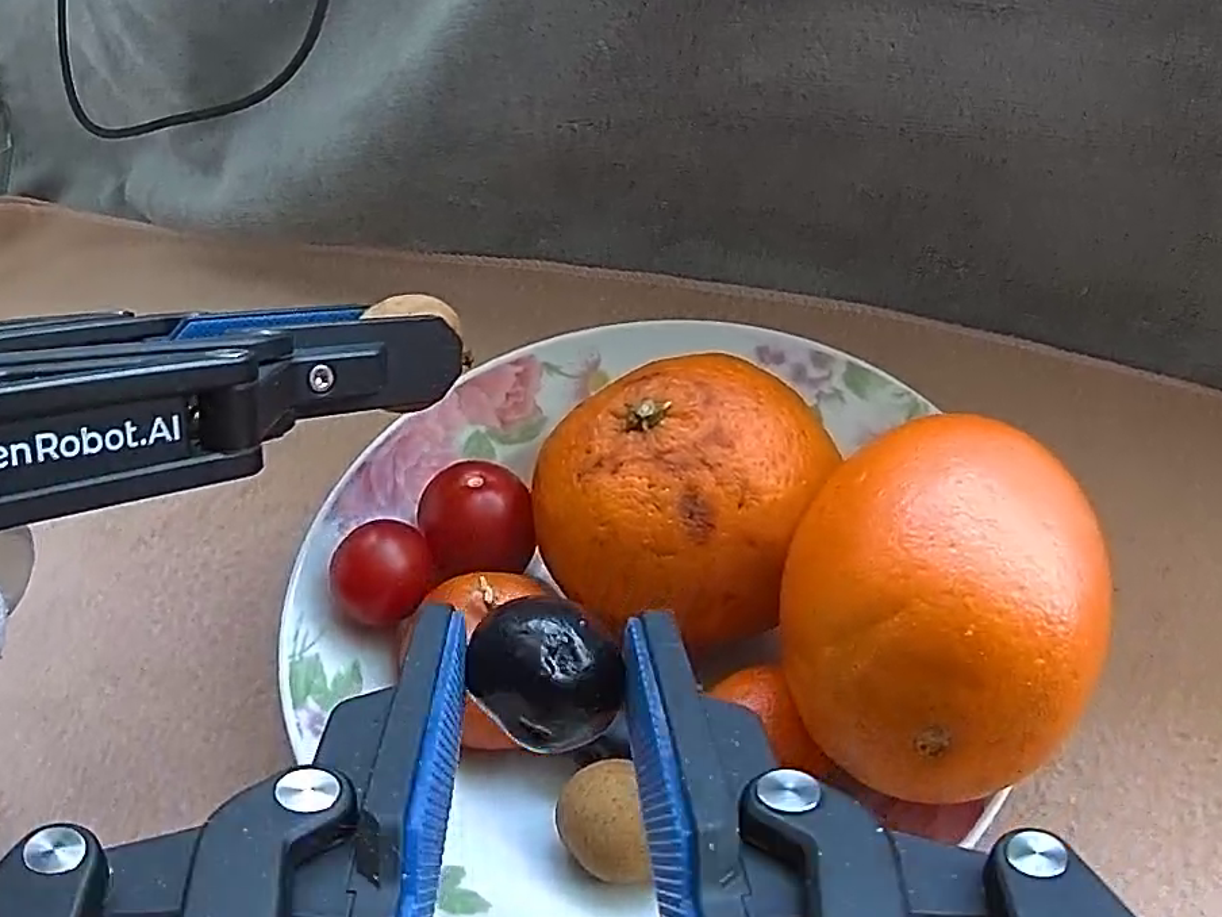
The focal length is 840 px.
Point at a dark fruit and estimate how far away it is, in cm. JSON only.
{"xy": [541, 668], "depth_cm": 10.8}
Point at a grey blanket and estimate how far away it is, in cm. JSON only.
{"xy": [1096, 71], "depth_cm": 16.4}
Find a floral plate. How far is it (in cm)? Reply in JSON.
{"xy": [518, 901], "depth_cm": 14.2}
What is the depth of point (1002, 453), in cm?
12.8
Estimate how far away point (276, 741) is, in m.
0.199
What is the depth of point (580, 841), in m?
0.146
